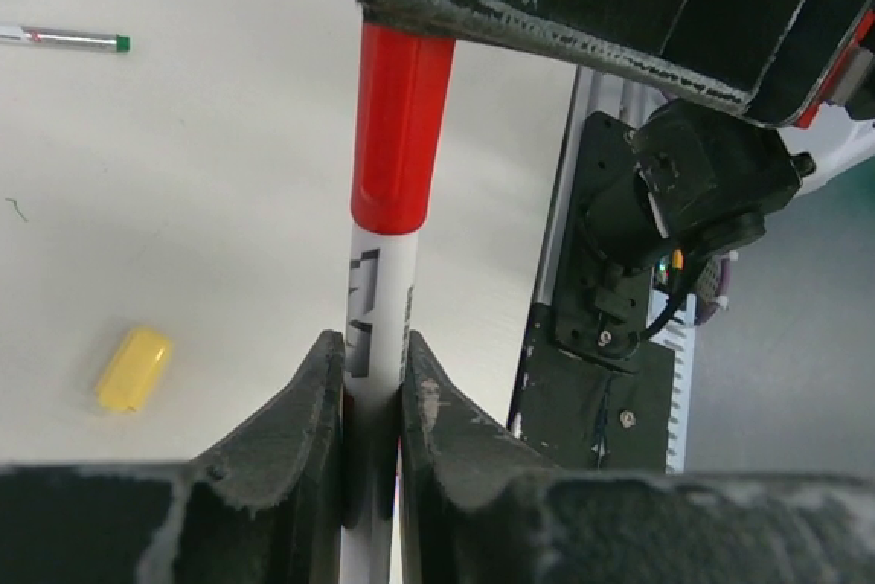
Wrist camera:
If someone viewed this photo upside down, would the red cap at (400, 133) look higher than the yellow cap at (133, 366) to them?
No.

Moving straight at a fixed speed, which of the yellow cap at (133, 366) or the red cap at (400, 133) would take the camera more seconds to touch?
The yellow cap.

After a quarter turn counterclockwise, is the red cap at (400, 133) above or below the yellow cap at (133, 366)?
Above.

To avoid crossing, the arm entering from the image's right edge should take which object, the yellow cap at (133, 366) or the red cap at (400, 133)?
The red cap.

